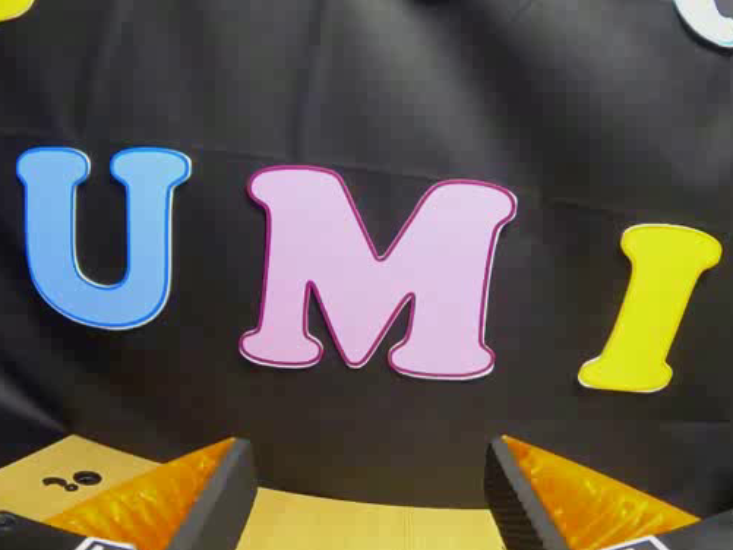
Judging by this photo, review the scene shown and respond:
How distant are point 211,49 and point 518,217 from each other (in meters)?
0.494

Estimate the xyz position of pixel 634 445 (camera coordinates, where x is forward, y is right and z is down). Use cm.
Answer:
(63.6, 43.3, 32.8)

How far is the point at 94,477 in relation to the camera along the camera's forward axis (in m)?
0.679

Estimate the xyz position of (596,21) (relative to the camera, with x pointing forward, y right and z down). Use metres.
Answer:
(0.517, 0.329, -0.399)

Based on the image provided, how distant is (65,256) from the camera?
0.625m

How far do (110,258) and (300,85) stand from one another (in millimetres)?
393

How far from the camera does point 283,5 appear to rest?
0.541 metres

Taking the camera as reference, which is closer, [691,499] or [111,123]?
[111,123]

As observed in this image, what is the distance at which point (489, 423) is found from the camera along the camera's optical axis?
64.1 centimetres

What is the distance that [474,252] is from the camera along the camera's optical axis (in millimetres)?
593

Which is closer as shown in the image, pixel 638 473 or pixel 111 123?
pixel 111 123

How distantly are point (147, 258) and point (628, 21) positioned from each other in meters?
0.803

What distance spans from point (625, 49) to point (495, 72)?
0.688 feet

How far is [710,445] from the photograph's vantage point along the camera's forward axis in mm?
626

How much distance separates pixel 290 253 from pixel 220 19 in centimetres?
39.1

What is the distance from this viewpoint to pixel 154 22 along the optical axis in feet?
1.807

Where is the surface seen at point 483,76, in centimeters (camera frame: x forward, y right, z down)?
(55.2, 15.5, -29.2)

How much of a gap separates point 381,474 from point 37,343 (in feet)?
2.094

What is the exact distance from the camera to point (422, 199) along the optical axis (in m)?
0.585

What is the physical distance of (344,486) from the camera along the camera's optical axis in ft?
2.325
